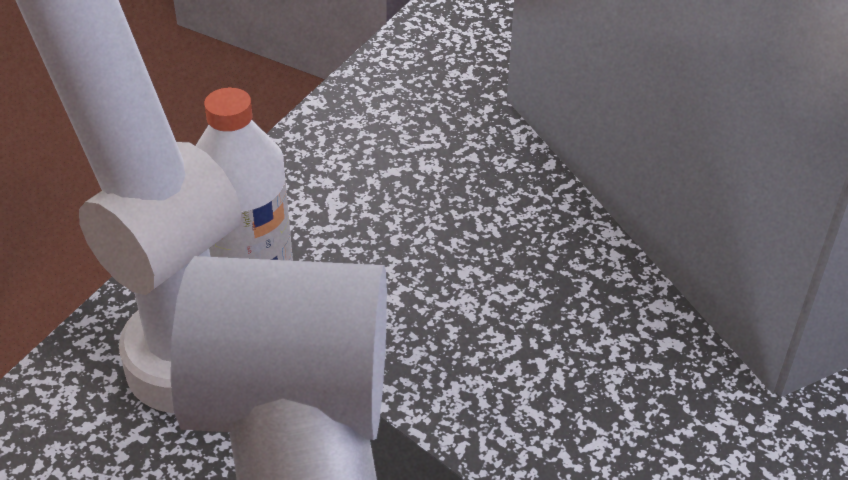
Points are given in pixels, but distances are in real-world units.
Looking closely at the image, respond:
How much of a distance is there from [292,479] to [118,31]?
384 mm

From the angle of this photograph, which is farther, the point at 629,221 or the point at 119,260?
the point at 629,221

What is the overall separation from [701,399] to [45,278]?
1522 millimetres

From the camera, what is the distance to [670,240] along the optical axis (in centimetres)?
89.0

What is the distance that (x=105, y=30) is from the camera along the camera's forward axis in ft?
2.172

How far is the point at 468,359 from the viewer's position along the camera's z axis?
0.851 meters

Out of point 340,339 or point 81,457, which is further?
point 81,457

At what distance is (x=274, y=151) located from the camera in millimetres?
816

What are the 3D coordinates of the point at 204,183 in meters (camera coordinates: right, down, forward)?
(-0.133, -0.034, 0.728)

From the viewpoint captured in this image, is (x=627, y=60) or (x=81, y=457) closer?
(x=81, y=457)

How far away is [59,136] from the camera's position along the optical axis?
7.772 ft

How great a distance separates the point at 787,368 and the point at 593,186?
233 millimetres

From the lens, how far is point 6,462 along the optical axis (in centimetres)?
78.4

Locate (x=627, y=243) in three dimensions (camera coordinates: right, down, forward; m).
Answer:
(0.158, 0.003, 0.937)

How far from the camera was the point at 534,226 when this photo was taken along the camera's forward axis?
0.950m

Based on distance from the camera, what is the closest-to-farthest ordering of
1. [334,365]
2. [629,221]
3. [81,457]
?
[334,365] → [81,457] → [629,221]

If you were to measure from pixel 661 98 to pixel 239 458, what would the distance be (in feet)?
1.785

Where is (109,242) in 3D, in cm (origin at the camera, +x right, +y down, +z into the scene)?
(-18.9, 0.2, 72.4)

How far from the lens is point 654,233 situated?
0.907 m

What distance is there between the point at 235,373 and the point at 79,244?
6.146ft

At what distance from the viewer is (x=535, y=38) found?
98.2cm

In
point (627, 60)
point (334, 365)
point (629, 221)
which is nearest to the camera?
point (334, 365)

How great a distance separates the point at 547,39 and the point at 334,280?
62.7cm
